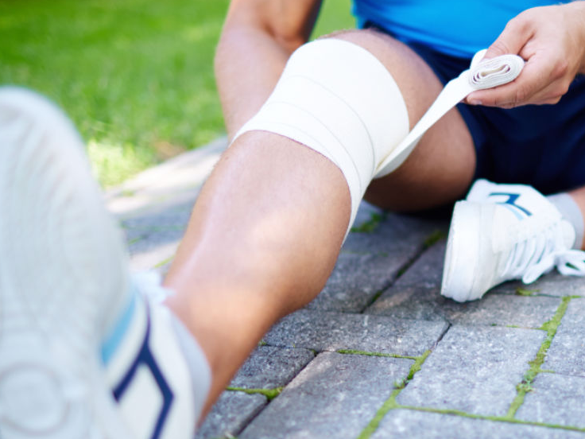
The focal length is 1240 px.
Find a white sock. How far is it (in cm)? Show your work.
Position in the image: (193, 363)
Endpoints: (171, 311), (202, 409)
Apparent span = √((202 − 171)² + (409 − 311)²) = 103 px
Actual span ≈ 7.5 cm
Distance from the camera = focal length × actual span ÷ apparent span = 1240 × 7.5 ÷ 103 = 90.3 cm
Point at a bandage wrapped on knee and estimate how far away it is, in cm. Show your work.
Position in the image: (338, 110)
Endpoints: (288, 61), (395, 166)
Apparent span = √((395 − 288)² + (166 − 61)²) = 150 px
Actual span ≈ 13.5 cm
Distance from the camera = focal length × actual span ÷ apparent span = 1240 × 13.5 ÷ 150 = 111.6 cm
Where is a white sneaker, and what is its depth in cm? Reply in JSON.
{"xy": [58, 332], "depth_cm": 80.2}
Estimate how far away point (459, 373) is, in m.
1.11
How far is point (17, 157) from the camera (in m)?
0.79
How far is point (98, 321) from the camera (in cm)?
81.7
